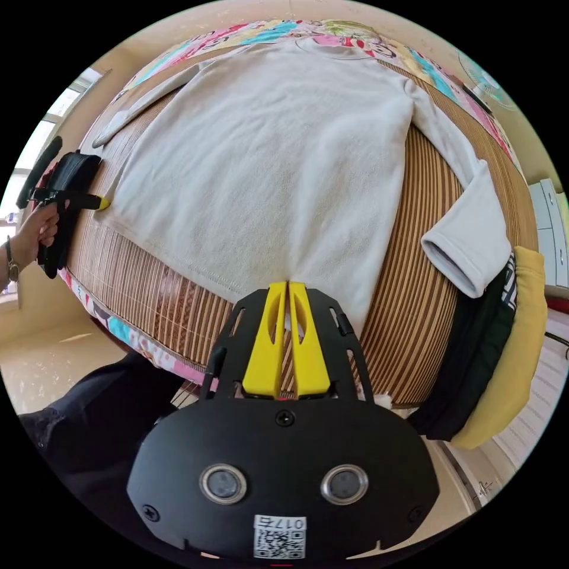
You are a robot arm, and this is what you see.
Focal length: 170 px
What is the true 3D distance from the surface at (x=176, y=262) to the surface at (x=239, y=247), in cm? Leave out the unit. 9.7
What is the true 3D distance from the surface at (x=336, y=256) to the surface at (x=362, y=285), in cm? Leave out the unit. 4.8
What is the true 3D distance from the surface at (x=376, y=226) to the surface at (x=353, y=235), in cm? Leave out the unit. 3.4
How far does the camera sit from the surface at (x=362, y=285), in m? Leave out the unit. 0.189
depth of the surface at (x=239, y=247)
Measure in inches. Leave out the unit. 7.4
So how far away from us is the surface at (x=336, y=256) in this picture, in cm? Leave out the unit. 18.9
